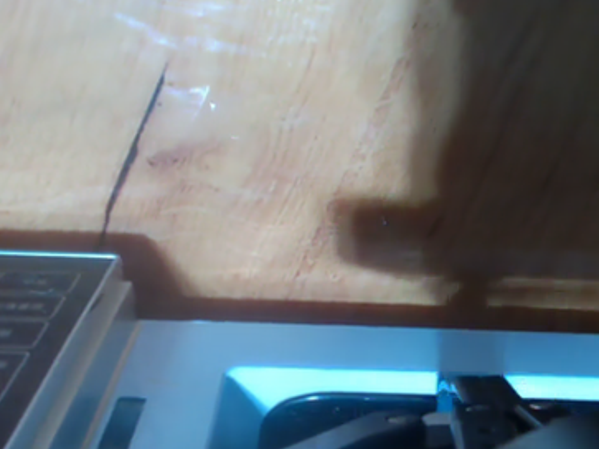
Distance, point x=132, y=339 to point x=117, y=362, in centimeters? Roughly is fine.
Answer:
Around 2 cm.
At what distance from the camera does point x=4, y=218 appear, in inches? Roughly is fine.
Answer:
Around 13 in.
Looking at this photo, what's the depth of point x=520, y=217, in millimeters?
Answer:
Around 317 mm.
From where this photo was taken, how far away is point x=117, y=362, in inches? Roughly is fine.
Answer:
Around 11 in.
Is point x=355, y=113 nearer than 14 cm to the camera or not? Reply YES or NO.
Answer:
NO.
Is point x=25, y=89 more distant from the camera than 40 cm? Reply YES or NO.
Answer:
NO.
